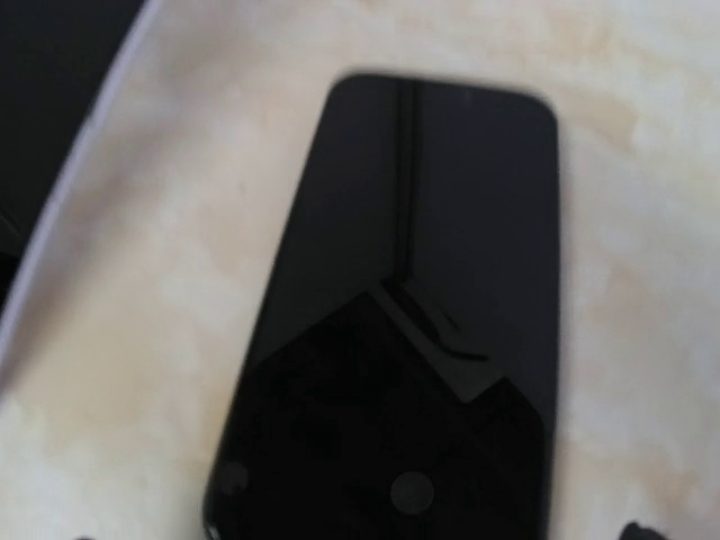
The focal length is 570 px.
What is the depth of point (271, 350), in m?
0.132
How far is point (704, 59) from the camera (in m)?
0.203
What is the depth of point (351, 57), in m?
0.198
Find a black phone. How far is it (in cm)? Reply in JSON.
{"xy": [394, 407], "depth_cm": 12.3}
